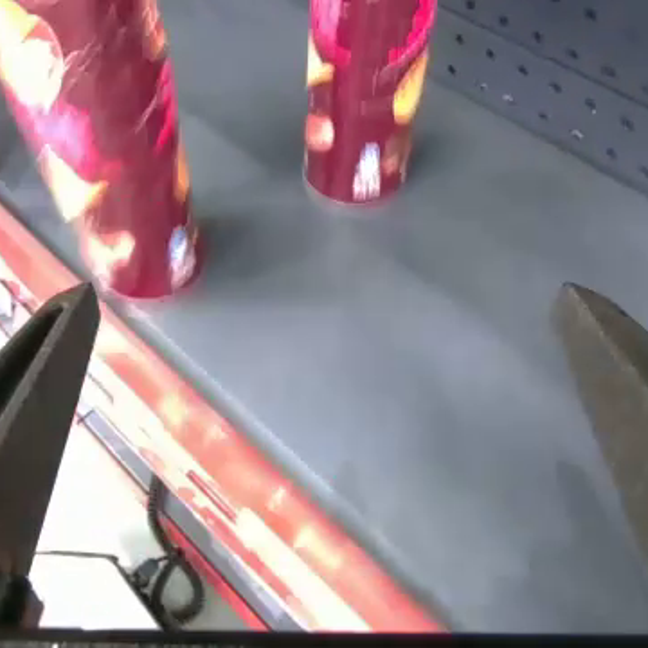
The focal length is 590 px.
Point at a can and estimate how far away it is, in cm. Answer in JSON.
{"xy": [369, 42], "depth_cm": 26.8}
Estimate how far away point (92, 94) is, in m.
0.210
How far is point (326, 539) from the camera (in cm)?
26.8
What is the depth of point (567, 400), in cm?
30.0
